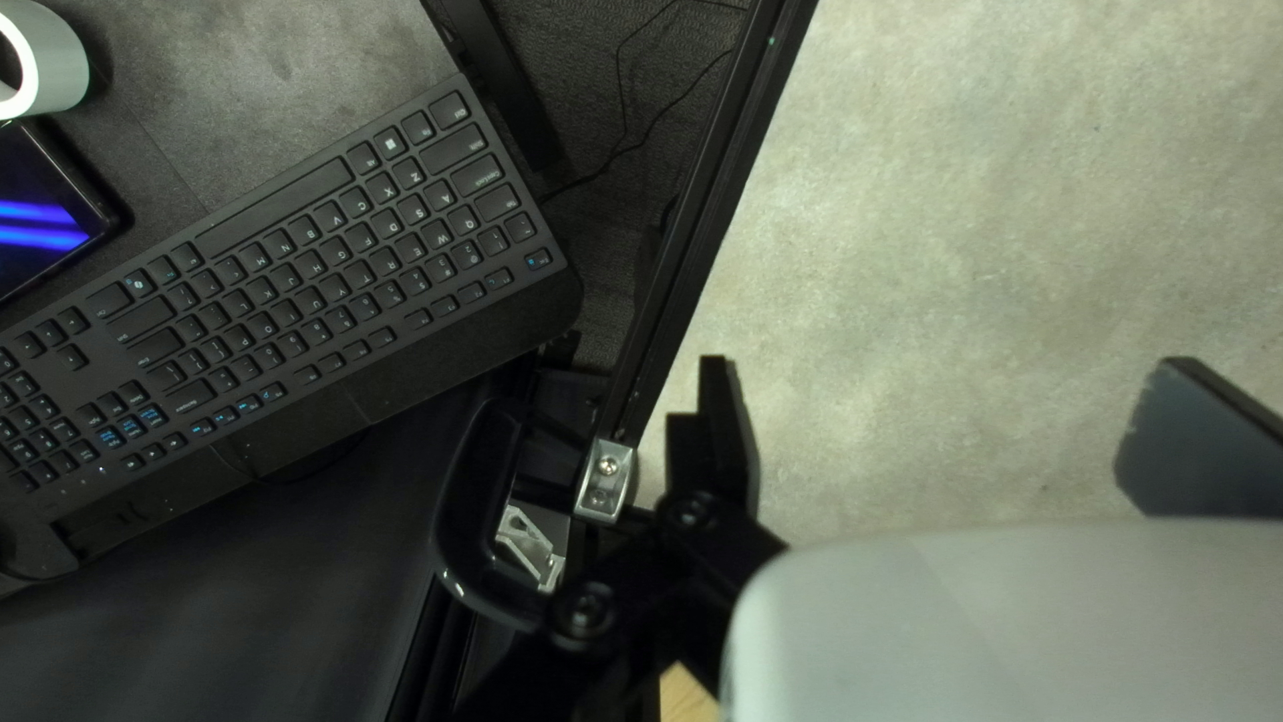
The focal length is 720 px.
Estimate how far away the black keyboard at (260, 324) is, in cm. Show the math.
Real span ≈ 12.6 cm
Edge pixels: (204, 219), (300, 398)
Span in pixels = √((300 - 204)² + (398 - 219)²) = 203 px
Distance from the camera = focal length · real span / span in pixels = 720 · 12.6 / 203 = 44.7 cm
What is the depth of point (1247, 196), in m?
0.276
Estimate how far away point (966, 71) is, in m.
0.255
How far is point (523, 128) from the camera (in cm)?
110.8
